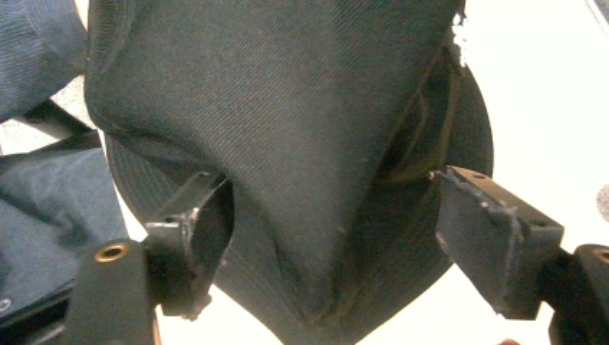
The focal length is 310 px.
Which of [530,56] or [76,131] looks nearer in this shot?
[530,56]

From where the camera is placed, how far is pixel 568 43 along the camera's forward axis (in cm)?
36.7

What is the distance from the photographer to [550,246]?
0.226 ft

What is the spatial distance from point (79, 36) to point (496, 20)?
473 millimetres

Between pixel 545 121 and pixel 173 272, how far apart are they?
42.6 centimetres

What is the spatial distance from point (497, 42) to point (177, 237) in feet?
1.420

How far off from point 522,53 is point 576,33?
69 millimetres

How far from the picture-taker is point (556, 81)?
1.183 feet

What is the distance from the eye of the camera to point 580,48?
36.5 centimetres

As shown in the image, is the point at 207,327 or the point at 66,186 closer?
the point at 207,327

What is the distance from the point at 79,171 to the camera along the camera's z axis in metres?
0.406

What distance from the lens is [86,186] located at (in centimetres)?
40.2

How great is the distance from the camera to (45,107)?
49.6 centimetres

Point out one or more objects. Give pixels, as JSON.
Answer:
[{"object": "hat", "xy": [302, 144]}]

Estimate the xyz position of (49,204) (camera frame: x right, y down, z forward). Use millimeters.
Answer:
(-323, 40, 394)

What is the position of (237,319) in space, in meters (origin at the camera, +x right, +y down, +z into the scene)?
(-0.071, 0.159, 0.338)

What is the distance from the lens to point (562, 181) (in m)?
0.344

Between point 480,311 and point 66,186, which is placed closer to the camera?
point 480,311
